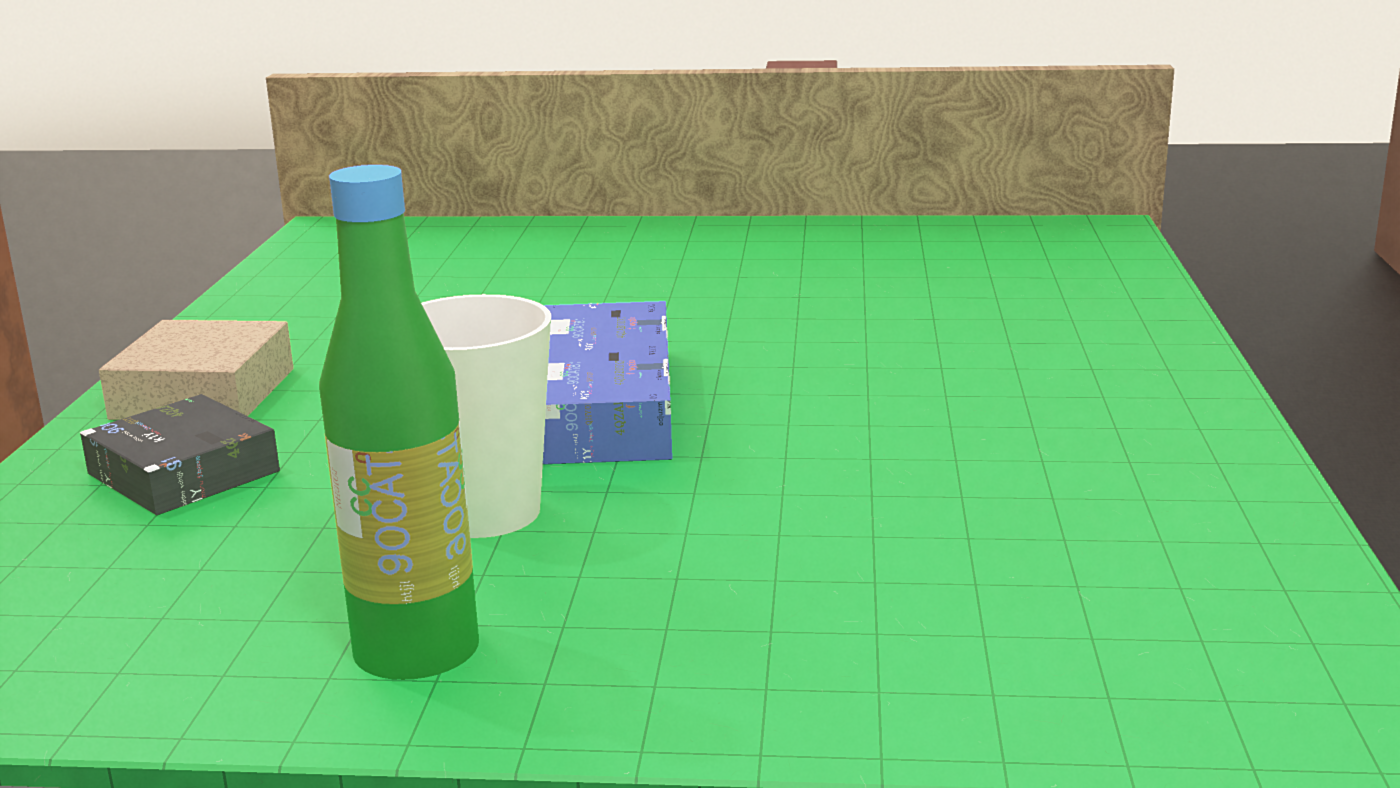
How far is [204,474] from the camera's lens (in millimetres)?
905

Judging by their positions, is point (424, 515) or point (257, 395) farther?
point (257, 395)

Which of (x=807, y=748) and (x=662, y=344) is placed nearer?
(x=807, y=748)

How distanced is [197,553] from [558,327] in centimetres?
30.1

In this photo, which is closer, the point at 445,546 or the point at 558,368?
the point at 445,546

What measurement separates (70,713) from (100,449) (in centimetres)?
25.1

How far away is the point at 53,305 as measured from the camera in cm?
398.1

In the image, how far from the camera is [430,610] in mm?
713

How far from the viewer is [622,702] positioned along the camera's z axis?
27.59 inches

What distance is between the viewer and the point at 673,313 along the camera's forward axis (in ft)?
3.915

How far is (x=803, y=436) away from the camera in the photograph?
38.21 inches

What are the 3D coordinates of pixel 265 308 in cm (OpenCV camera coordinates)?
(-34.1, -6.7, 123.0)

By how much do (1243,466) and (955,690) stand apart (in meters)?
0.306

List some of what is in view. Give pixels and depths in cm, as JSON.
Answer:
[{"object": "cup", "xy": [498, 403], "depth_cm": 81.9}, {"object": "bottle", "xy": [394, 447], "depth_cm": 68.0}]

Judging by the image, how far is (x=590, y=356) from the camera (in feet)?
3.273

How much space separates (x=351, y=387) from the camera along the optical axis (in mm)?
673

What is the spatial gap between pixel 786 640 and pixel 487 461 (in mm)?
194

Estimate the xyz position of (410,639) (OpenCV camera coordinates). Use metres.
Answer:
(-0.132, 0.112, 0.715)
